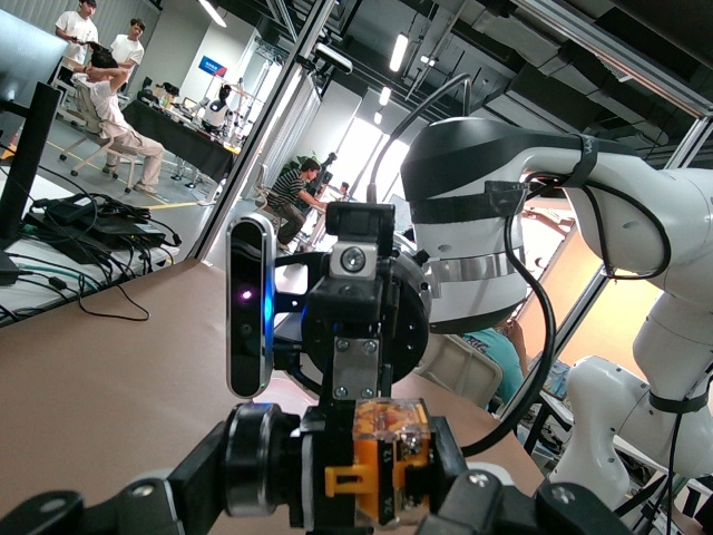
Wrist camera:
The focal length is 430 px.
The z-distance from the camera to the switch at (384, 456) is 12.7 centimetres.
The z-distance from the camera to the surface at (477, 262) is 40.7 centimetres.
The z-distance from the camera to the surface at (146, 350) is 80.7 centimetres.
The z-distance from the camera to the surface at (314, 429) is 13.3 centimetres.
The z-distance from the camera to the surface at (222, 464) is 13.4 centimetres.
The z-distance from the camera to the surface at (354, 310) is 17.6 centimetres.
